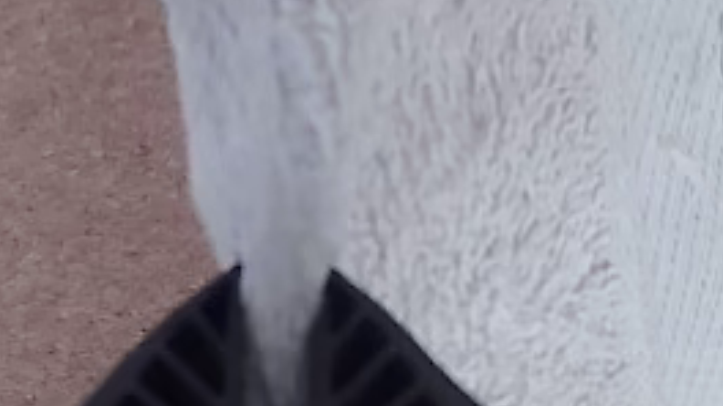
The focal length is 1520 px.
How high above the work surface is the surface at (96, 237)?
0.0 cm
